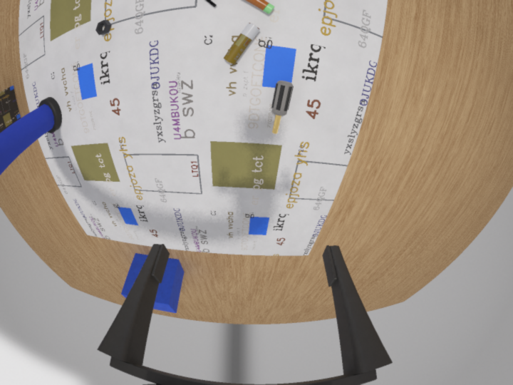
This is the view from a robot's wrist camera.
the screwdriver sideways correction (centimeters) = 4 right
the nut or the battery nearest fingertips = battery
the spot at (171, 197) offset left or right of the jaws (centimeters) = 20 left
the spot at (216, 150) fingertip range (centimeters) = 29
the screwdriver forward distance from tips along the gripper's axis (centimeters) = 25
